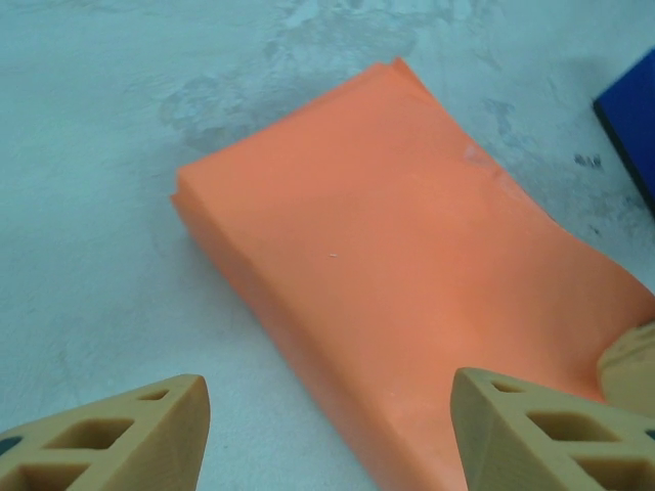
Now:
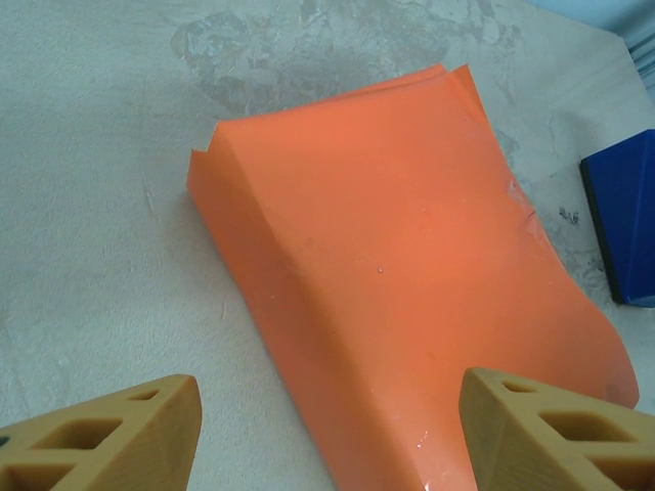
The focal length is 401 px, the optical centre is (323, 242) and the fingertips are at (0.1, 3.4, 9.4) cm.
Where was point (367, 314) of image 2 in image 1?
[324, 295]
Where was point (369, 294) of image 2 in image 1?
[324, 277]
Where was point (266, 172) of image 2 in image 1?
[220, 197]
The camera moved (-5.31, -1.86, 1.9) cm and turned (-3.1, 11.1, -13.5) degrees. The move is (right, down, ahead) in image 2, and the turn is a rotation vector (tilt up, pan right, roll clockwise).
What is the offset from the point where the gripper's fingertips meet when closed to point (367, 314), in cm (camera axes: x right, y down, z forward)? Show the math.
Match in image 1: (324, 295)
Lens distortion: small
With the camera's turn undone = (324, 295) rotated by (3.1, -11.1, 13.5) degrees = (236, 264)
Parallax in x = 236 - 367 = -131 px
Pixels from centre = 236 - 323 = -87 px
Depth = (focal length * move right - pixels from centre * move ahead) / parallax = (401 * (-5.31) - (-87) * 1.9) / (-131) = (-2129.31 - (-165.3)) / (-131) = -1964.01 / (-131) = 15.0 cm
Right of the camera = (x - centre x) * depth / focal length = (367 - 323) * 15.0 / 401 = 1.6 cm
Down from the camera = (y - centre y) * depth / focal length = (314 - 242) * 15.0 / 401 = 2.7 cm
Offset = (right, down, depth) - fingertips = (1.6, 2.7, 15.0) - (0.1, 3.4, 9.4) = (1.5, -0.7, 5.6) cm
Between the fingers? no
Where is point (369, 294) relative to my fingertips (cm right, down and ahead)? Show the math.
Match in image 1: (324, 277)
Lens distortion: small
With the camera's turn undone = (324, 277) rotated by (3.1, -11.1, 13.5) degrees = (240, 246)
Parallax in x = 240 - 369 = -129 px
Pixels from centre = 240 - 323 = -83 px
Depth = (focal length * move right - pixels from centre * move ahead) / parallax = (401 * (-5.31) - (-83) * 1.9) / (-129) = (-2129.31 - (-157.7)) / (-129) = -1971.61 / (-129) = 15.3 cm
Right of the camera = (x - centre x) * depth / focal length = (369 - 323) * 15.3 / 401 = 1.8 cm
Down from the camera = (y - centre y) * depth / focal length = (294 - 242) * 15.3 / 401 = 2.0 cm
Offset = (right, down, depth) - fingertips = (1.8, 2.0, 15.3) - (0.1, 3.4, 9.4) = (1.7, -1.4, 5.9) cm
Between the fingers? no
